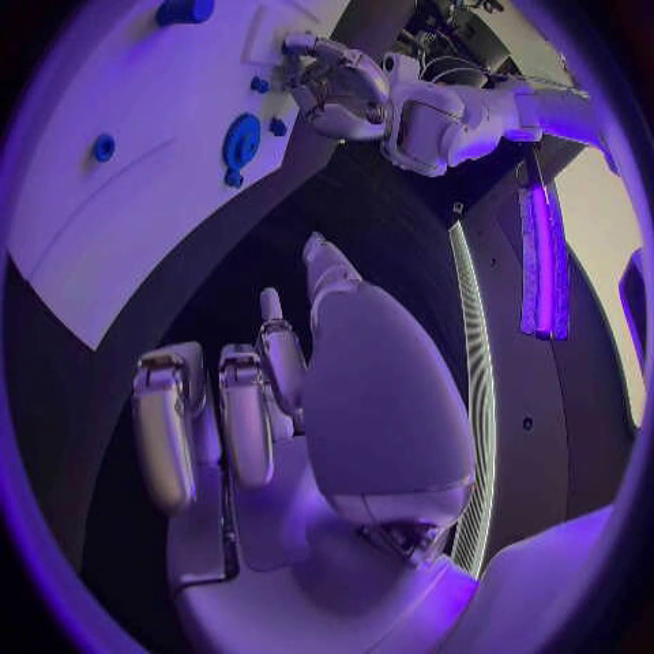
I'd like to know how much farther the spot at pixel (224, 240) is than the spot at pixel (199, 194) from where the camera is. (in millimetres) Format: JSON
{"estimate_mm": 133}
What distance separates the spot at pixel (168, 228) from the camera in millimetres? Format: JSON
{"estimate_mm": 148}
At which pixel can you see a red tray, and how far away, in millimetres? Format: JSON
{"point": null, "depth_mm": null}
